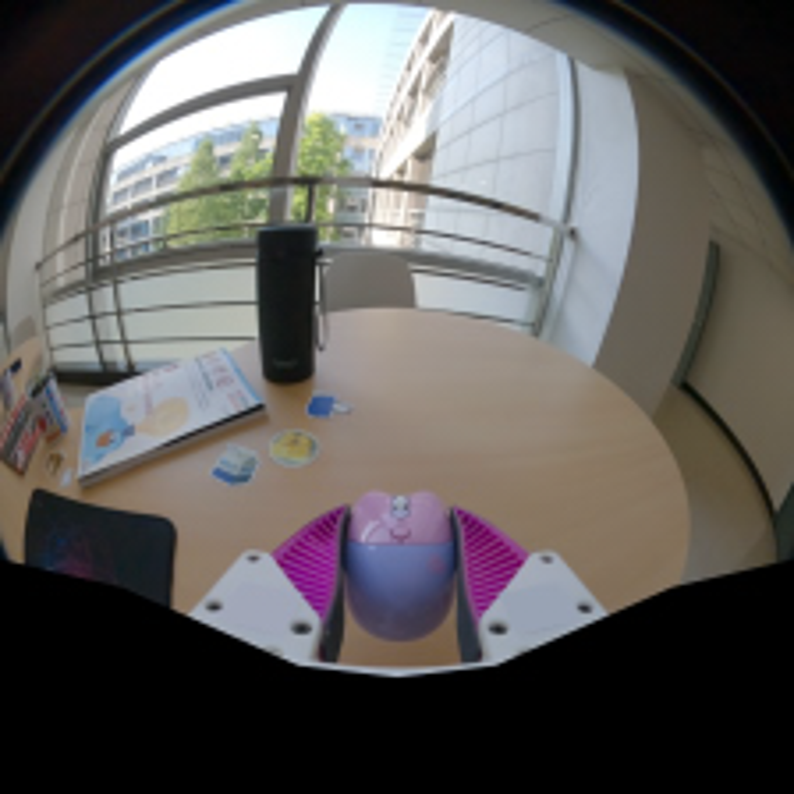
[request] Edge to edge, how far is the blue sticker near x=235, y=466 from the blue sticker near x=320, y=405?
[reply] 97 mm
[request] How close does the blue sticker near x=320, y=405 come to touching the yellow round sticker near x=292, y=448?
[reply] 37 mm
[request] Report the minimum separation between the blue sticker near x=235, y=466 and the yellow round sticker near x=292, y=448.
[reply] 17 mm
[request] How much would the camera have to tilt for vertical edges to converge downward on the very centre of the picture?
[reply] 57°
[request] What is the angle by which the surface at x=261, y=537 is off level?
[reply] 0°
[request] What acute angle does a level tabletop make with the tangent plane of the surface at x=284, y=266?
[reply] 87°
